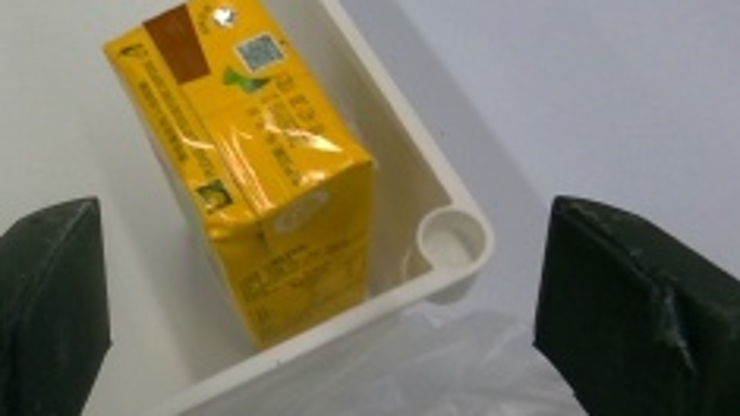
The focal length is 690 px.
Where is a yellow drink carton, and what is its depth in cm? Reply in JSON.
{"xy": [269, 168], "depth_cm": 14.8}
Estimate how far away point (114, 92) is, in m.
0.292
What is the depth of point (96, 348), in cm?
9.5
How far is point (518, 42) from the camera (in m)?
0.292
